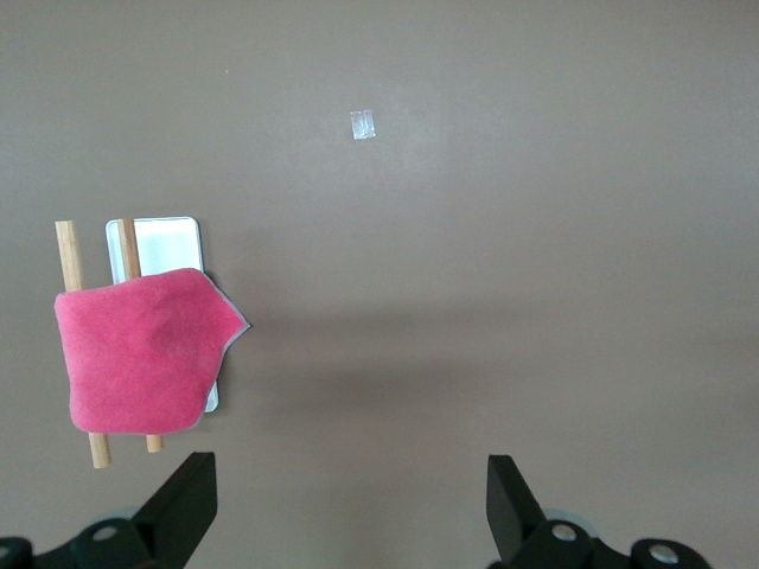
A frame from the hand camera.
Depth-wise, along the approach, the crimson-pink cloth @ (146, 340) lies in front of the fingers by 284 mm.
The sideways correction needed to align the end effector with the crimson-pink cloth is 223 mm left.
